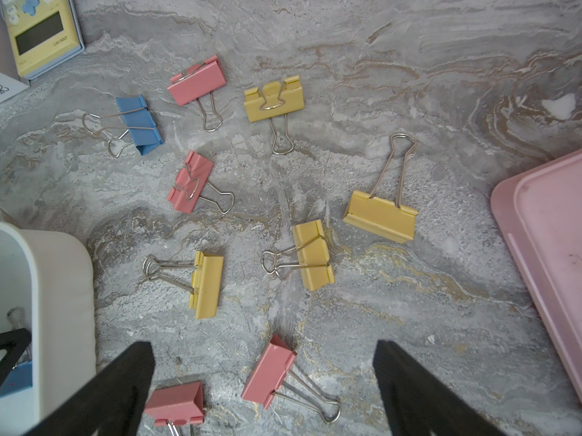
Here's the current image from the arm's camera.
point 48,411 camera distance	16.7 cm
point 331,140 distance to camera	22.2 cm
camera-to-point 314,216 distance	22.1 cm
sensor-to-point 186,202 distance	21.4 cm
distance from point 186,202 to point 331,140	14.0 cm
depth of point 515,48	21.4 cm
